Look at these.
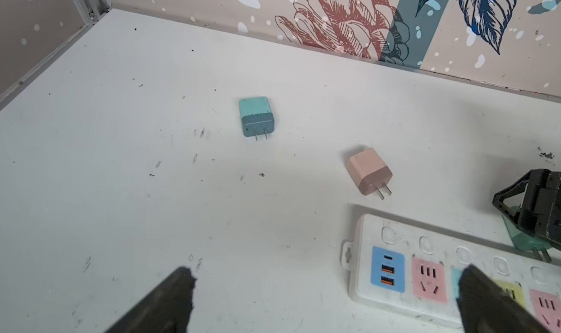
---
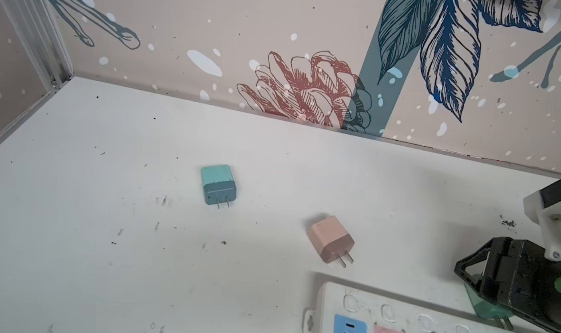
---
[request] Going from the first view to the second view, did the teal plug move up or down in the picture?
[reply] down
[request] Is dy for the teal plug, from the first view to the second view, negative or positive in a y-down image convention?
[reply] positive
